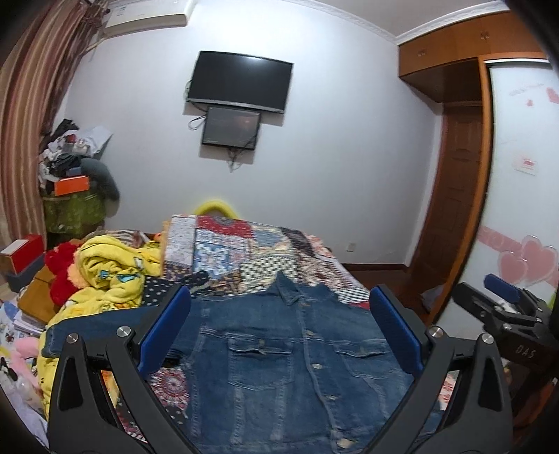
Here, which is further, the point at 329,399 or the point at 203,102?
the point at 203,102

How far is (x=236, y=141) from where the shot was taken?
1.384m

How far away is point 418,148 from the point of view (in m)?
1.801

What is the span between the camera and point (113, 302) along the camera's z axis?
1.263 ft

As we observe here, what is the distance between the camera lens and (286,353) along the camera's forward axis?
14.38 inches

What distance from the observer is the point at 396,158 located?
177.6cm

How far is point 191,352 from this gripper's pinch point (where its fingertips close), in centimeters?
33.2

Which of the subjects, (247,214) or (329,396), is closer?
(329,396)

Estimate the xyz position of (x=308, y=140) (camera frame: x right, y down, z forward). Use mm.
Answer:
(225, -657, 1558)

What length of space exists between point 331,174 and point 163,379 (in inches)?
67.21

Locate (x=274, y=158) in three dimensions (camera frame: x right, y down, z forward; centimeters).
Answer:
(-4.1, -50.0, 155.3)

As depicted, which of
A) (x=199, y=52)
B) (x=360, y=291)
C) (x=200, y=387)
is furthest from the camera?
(x=199, y=52)

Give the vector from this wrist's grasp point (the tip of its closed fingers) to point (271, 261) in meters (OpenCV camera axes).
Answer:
(-0.028, 0.089, 0.589)

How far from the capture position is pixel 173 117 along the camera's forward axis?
1.283 metres

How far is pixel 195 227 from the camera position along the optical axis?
776 millimetres

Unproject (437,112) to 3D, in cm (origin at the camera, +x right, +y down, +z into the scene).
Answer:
(179.3, -128.5, 168.8)

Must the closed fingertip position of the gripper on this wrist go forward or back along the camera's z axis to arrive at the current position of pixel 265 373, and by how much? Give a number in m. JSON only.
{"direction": "forward", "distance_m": 0.181}

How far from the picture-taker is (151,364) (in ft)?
0.200

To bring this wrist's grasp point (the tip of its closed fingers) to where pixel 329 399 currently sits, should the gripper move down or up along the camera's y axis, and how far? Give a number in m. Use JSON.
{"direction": "down", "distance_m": 0.221}

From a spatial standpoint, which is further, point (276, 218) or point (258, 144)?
point (276, 218)

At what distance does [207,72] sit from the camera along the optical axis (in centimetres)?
117.4

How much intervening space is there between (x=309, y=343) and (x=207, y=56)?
174.2cm

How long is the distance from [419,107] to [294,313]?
7.757ft

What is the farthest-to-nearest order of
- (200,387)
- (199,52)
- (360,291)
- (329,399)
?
(199,52)
(360,291)
(200,387)
(329,399)

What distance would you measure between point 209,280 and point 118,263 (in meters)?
0.295

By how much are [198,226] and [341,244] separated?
147.0cm

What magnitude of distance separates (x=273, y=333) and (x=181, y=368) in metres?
0.206
